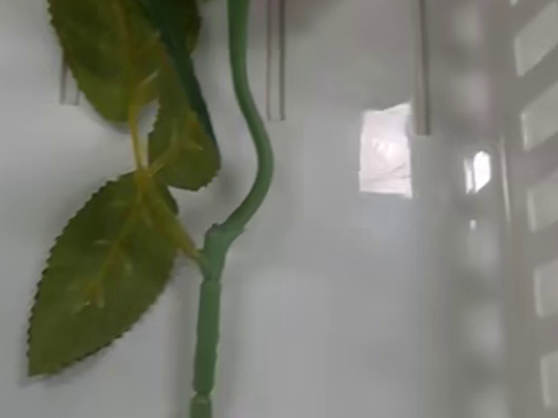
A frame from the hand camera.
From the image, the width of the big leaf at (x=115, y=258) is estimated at 3.0 centimeters.
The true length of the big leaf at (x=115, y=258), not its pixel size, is 5.8 centimeters.
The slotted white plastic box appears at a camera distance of 20.1 centimeters.
